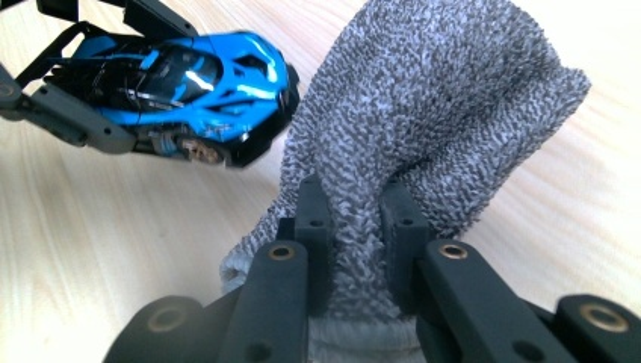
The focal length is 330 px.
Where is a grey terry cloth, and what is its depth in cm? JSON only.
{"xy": [443, 93], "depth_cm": 9.1}
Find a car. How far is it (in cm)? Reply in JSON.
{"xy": [197, 93], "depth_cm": 14.6}
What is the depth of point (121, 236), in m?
0.21
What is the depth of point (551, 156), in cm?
20.3
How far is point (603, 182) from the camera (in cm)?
19.0
